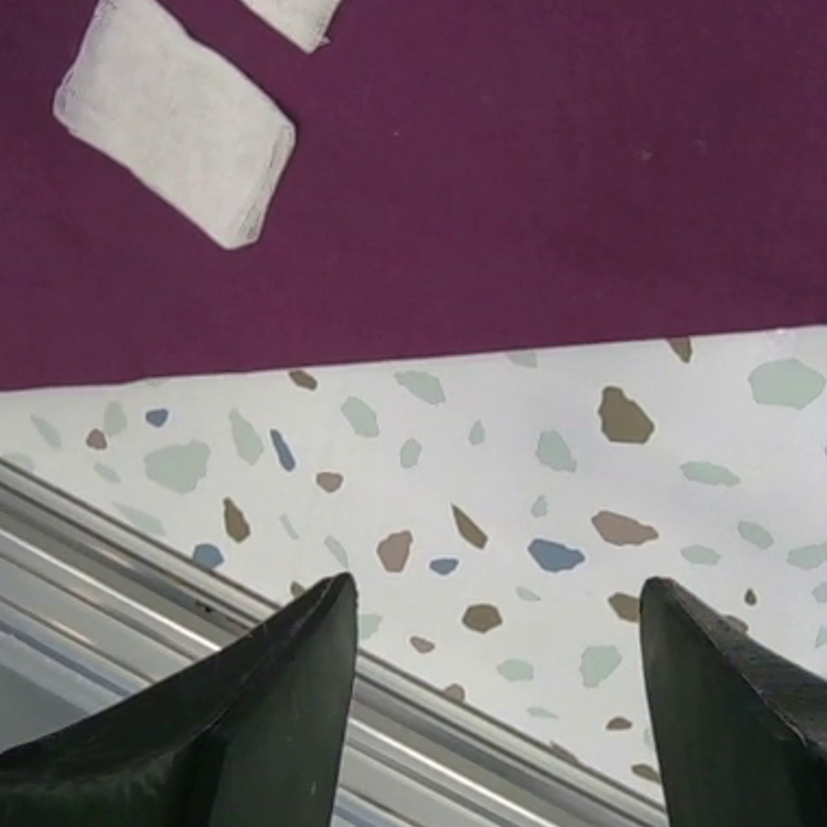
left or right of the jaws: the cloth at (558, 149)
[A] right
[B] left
[A]

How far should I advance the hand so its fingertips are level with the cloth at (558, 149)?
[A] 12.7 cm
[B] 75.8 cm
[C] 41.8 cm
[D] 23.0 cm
[A]

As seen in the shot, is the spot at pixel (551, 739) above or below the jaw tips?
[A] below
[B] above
[A]

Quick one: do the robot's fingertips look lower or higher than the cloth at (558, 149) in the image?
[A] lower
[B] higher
[A]

